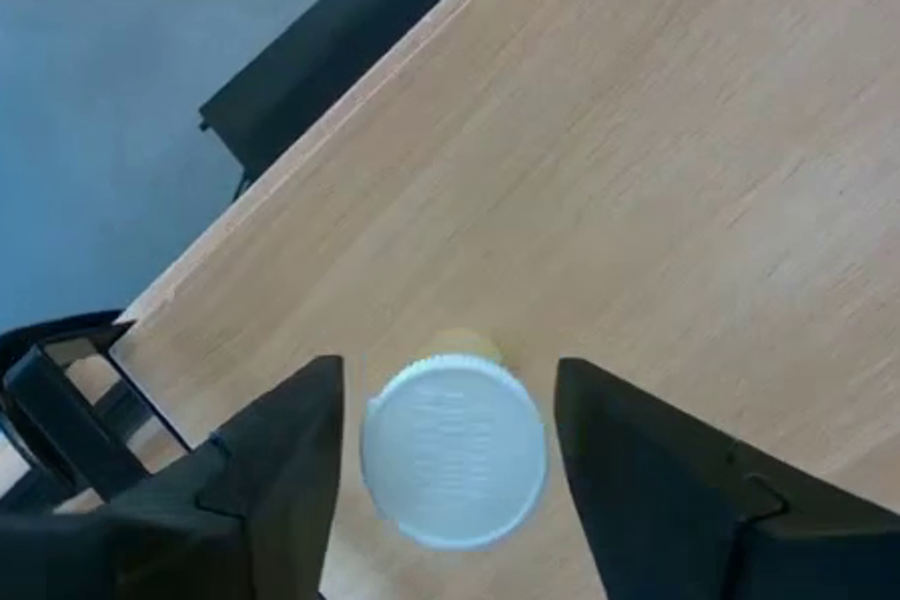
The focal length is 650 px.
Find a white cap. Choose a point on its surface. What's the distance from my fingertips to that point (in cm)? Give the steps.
Where the fingertips would meet: pixel (463, 390), depth ≈ 11.0 cm
White cap: pixel (454, 432), depth ≈ 9.1 cm
Ahead = object depth − fingertip depth = 9.1 − 11.0 = -1.9 cm
Right of the fingertips ≈ -0.3 cm
Down from the fingertips ≈ 0.3 cm
Straight-line distance = √(ahead² + right² + down²) = √((-1.9)² + (-0.3)² + 0.3²) = 1.9 cm
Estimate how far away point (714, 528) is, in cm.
6.4
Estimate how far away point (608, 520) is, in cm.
8.7
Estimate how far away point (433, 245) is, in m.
0.15
